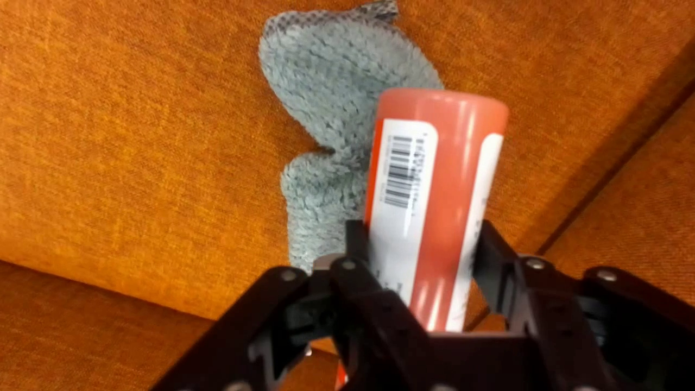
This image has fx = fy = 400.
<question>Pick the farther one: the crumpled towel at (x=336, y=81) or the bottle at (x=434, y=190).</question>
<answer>The crumpled towel.</answer>
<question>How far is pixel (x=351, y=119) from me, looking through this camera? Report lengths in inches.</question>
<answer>Approx. 8.1in.</answer>
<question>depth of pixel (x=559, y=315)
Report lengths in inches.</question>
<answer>Approx. 3.7in.</answer>
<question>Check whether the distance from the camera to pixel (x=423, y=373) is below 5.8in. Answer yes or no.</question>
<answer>Yes.</answer>
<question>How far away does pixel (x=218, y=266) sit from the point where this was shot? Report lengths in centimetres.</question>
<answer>Approx. 32.2cm.</answer>
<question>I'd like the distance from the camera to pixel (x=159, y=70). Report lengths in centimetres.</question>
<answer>Approx. 24.6cm.</answer>
